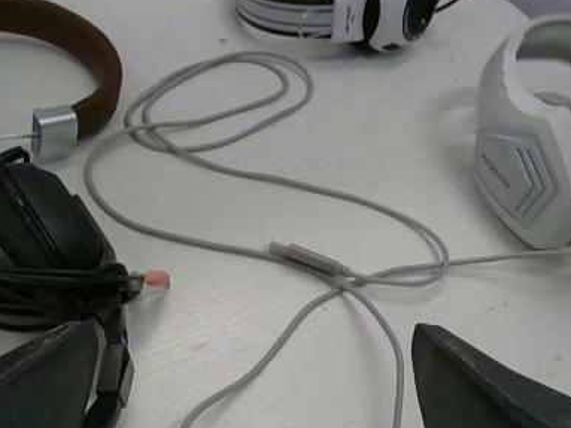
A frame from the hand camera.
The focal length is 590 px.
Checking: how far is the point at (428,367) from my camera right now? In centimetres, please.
13.2 cm
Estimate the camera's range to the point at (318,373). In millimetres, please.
336 mm
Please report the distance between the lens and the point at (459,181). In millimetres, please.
481 mm
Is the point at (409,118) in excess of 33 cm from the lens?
yes
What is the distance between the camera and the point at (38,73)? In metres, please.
0.452 m
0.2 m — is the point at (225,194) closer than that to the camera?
no
